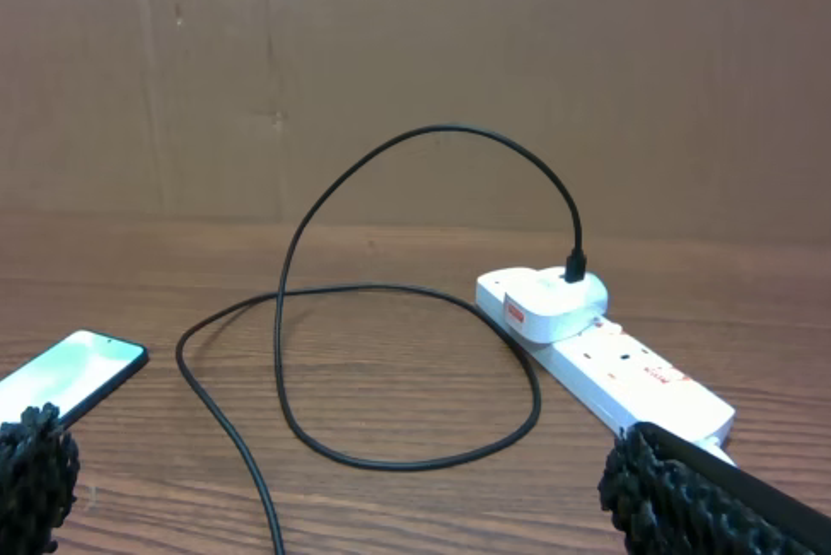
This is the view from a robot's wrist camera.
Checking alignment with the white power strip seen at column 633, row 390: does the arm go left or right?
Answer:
right
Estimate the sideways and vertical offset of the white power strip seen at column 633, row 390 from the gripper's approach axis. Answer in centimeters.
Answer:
right 17.2 centimeters, then down 15.1 centimeters
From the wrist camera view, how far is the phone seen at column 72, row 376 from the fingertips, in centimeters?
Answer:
approx. 35.9 centimeters
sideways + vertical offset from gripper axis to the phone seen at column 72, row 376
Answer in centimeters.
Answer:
left 20.0 centimeters, then down 17.4 centimeters
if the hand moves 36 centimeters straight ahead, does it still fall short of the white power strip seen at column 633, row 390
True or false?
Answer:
false
